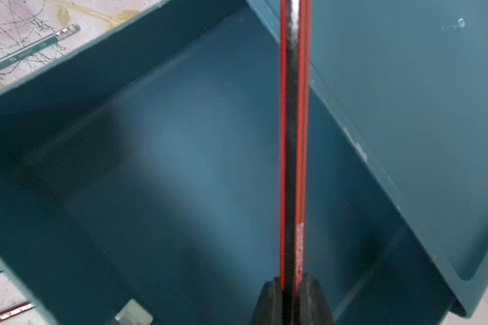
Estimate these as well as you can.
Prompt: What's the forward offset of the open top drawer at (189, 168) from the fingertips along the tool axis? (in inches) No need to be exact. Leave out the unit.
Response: 3

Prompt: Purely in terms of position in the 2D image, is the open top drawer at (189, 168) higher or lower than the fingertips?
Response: higher

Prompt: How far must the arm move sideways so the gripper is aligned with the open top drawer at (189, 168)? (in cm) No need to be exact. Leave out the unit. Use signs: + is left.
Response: 6

